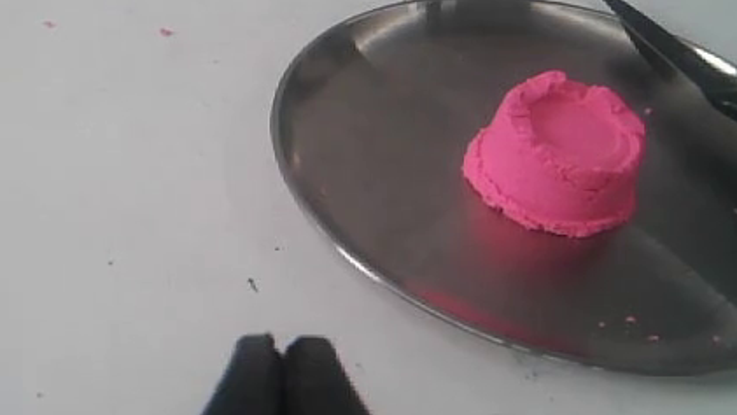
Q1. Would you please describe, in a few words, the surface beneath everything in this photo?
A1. A white, slightly speckled surface

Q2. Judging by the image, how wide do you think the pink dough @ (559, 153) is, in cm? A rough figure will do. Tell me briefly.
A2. Best guess: 7 centimeters.

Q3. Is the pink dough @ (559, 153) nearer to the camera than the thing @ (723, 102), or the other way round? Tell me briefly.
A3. The pink dough, by the look of it.

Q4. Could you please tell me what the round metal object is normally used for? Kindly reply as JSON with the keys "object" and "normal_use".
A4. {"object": "round metal tray", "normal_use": "holding or carrying items"}

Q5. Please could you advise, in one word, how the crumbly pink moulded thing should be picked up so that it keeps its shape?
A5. Gently

